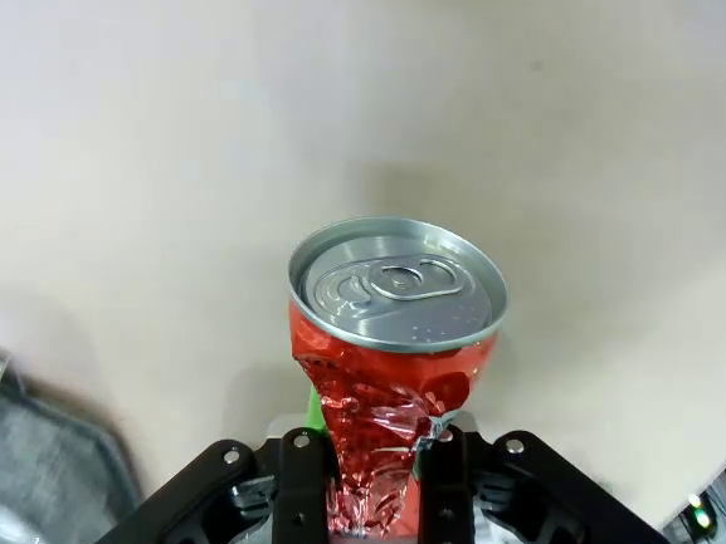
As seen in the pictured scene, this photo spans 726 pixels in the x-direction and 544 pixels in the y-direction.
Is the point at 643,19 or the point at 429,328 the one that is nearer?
the point at 429,328

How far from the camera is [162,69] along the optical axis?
0.460ft

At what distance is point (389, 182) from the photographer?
0.532 ft

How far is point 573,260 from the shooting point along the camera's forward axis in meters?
0.18

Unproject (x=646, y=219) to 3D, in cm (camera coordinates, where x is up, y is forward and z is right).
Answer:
(2.2, 16.5, 11.9)

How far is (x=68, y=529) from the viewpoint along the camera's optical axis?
17.8 cm

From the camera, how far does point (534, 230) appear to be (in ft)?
0.56

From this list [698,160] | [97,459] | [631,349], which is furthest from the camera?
[97,459]

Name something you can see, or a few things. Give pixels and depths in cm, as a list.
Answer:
- red can [393, 337]: 9.6 cm

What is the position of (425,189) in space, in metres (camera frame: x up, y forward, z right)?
(0.030, 0.163, 0.023)

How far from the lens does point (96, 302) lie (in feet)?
0.64

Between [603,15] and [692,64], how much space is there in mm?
45

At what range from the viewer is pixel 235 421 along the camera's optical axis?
9.14 inches

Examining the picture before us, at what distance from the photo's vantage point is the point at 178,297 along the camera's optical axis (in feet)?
0.63

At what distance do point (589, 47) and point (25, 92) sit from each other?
22.0 centimetres

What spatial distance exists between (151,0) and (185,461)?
0.25m

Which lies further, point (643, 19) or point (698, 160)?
point (698, 160)

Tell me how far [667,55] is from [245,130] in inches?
6.31
